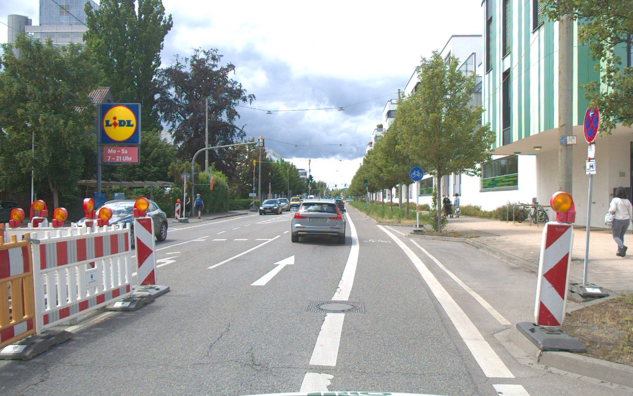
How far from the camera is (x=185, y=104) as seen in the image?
225ft

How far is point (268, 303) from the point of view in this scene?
733cm

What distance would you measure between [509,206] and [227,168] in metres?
43.1

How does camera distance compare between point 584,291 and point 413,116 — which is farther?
point 413,116

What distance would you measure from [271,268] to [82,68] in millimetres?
26747

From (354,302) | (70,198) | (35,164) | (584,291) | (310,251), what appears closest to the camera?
(354,302)

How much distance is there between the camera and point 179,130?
6475 centimetres

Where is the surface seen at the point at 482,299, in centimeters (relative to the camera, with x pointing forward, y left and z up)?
(794, -241, -149)

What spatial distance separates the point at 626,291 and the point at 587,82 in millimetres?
3513

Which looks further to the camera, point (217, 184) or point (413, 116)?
point (217, 184)

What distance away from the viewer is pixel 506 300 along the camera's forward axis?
7903mm

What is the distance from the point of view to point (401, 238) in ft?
68.3

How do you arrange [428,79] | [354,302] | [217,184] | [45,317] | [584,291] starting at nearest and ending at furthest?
[45,317] < [354,302] < [584,291] < [428,79] < [217,184]

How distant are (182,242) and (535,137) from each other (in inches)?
586

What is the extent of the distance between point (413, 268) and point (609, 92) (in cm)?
616

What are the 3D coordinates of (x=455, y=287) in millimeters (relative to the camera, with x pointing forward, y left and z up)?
(9045, -2281, -1505)

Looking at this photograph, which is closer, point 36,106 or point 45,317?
point 45,317

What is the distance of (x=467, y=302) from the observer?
769cm

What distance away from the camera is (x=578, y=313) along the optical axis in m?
6.43

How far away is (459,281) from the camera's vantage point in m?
9.75

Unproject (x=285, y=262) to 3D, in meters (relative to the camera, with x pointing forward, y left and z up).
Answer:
(12.29, 0.85, -1.48)

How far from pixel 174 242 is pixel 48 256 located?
1321 centimetres

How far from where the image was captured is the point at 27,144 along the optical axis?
3154 centimetres
